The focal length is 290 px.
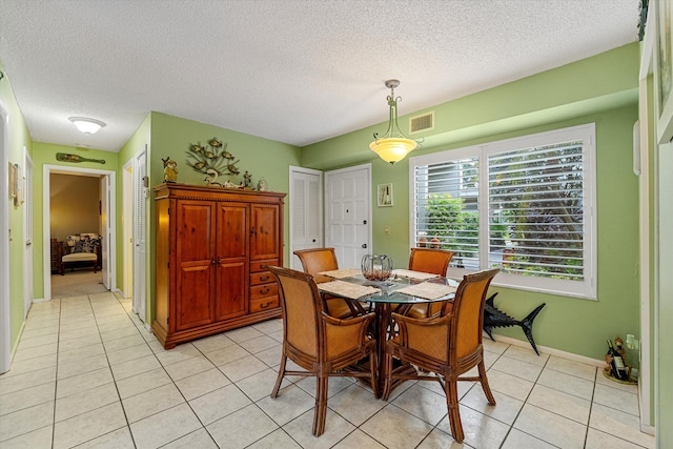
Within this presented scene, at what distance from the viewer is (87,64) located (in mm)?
2293

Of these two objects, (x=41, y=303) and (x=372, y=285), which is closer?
(x=372, y=285)

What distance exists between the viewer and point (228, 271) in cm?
332

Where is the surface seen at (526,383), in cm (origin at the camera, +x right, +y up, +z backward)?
(151, -126, -227)

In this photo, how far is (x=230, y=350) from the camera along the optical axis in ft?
9.37

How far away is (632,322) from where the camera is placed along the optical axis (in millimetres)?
2398

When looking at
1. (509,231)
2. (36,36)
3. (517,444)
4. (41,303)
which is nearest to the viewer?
(517,444)

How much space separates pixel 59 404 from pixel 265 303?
1959mm

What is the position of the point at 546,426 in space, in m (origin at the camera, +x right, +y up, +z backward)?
(1.31, -1.26, -1.78)

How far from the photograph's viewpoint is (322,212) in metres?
5.04

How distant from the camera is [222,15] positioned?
175 centimetres

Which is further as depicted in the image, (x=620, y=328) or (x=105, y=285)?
(x=105, y=285)

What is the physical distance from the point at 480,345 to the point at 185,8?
2815mm

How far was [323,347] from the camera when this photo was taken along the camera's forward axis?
5.77ft

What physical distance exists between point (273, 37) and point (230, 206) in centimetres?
193

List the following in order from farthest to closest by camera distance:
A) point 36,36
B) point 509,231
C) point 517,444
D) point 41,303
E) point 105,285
point 105,285 → point 41,303 → point 509,231 → point 36,36 → point 517,444

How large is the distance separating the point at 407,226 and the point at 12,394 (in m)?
3.98

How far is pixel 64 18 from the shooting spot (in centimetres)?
177

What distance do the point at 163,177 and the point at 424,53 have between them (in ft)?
9.85

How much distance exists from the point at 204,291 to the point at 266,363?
3.64ft

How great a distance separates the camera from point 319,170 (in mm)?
5008

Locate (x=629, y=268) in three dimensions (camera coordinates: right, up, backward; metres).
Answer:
(2.46, -0.37, -2.41)
